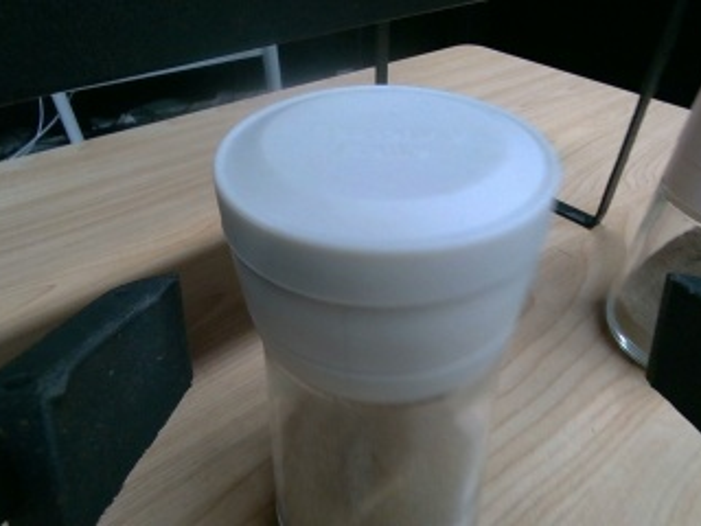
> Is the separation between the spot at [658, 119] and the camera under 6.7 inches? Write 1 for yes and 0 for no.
0
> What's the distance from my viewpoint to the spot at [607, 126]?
It's 392 millimetres away.
